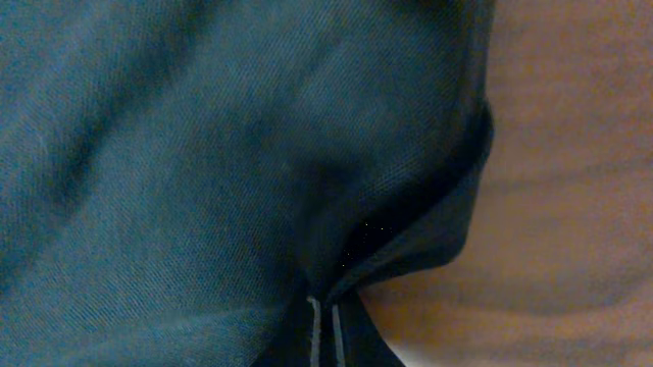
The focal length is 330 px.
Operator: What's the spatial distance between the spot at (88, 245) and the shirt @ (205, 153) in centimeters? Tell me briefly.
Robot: Just about 5.7 cm.
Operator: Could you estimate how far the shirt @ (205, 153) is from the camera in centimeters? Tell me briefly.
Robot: 11.8 cm or so.
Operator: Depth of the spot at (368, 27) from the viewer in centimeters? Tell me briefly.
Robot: 10.7 cm or so.
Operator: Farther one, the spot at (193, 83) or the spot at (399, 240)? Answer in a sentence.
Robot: The spot at (193, 83) is further.
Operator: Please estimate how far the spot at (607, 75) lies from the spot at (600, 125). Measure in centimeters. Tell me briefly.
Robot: Roughly 1.5 cm in a straight line.
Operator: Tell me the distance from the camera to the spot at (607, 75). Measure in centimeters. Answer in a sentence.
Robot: Its depth is about 9.9 cm.
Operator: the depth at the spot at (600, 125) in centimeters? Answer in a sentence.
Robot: Its depth is about 9.9 cm.
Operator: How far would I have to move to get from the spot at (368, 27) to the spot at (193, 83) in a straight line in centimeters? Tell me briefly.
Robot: Approximately 6.5 cm.
